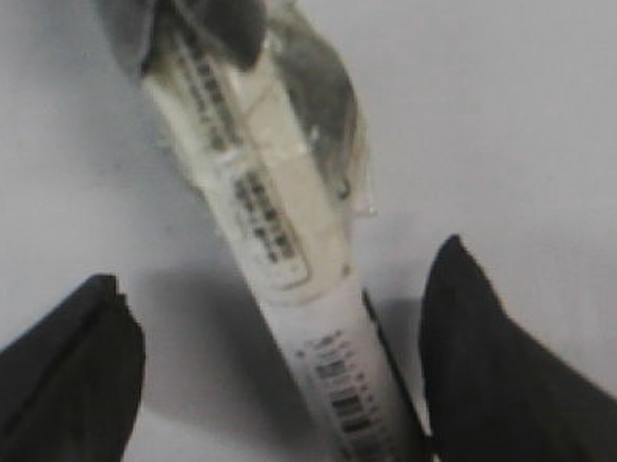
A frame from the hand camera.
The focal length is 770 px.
The range from the camera to the spot at pixel (483, 7) is 11.7 centimetres.
The range from the camera to the spot at pixel (570, 204) is 12.9 centimetres.
The range from the camera to the spot at pixel (36, 345) is 8.9 centimetres.
The range from the camera to the spot at pixel (436, 370) is 11.3 centimetres.
